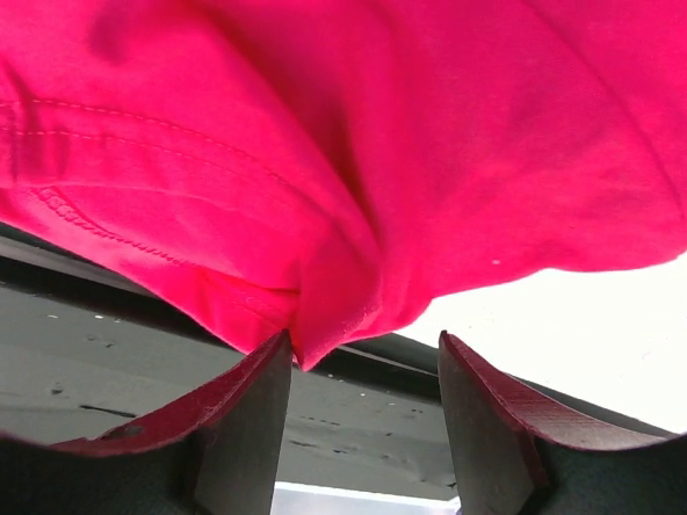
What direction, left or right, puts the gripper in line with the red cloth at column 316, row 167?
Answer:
left
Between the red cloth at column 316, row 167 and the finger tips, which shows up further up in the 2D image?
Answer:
the red cloth at column 316, row 167
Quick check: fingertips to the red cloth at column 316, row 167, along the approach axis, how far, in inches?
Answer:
approx. 1.0 in
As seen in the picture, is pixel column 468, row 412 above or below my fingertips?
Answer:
below
